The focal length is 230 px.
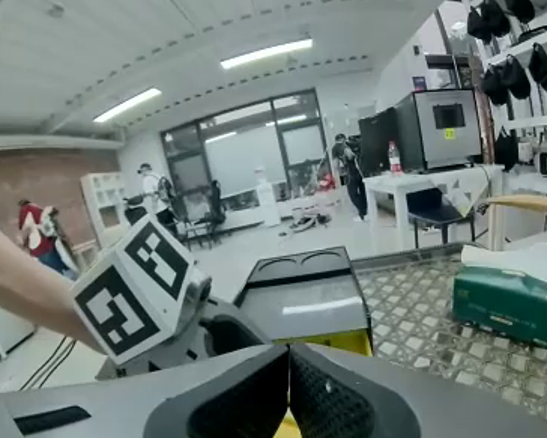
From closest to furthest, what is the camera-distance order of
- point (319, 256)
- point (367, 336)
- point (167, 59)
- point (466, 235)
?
point (367, 336) → point (319, 256) → point (466, 235) → point (167, 59)

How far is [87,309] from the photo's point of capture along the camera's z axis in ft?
0.415

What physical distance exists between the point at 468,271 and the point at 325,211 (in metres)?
3.736

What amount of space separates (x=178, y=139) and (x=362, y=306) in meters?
4.953

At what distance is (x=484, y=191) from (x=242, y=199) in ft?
13.089

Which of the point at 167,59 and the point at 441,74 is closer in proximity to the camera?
the point at 167,59

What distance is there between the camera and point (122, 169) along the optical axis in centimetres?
455.1

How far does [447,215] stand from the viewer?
4.502ft

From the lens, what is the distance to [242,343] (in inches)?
8.87

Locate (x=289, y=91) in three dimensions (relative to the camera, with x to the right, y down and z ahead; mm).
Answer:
(273, -2399, 3969)

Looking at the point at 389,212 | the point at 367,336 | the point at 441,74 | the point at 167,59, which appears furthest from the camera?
the point at 441,74

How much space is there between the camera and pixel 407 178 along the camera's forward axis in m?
1.180

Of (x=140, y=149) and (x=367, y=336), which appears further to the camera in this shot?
(x=140, y=149)

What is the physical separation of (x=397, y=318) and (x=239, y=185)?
433.4 centimetres

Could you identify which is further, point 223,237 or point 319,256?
point 223,237

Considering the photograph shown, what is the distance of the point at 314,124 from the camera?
413.9 cm

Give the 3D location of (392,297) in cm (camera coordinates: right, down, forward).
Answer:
(23.5, 15.3, 39.7)

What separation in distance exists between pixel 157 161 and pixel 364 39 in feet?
14.567

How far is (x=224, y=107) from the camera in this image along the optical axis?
4.145 metres

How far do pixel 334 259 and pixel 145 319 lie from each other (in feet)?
1.209

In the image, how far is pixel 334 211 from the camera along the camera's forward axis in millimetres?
3965

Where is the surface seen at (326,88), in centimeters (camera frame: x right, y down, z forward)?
(96.8, -246.3, 388.8)

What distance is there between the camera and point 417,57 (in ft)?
11.624
